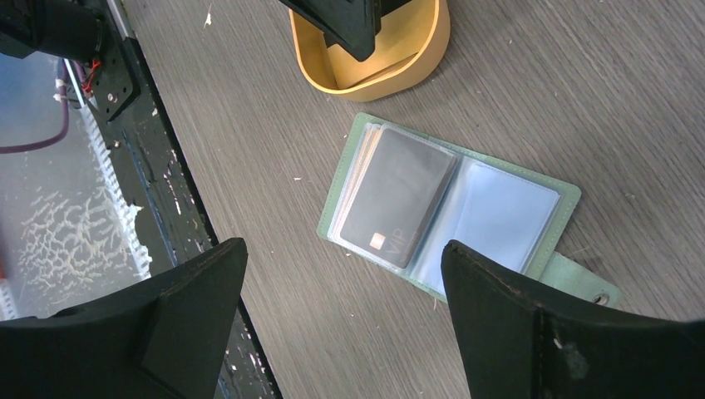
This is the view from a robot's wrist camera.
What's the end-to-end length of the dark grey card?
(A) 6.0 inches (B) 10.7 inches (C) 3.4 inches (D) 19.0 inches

C

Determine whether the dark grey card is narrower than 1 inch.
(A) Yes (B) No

B

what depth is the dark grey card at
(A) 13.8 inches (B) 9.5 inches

B

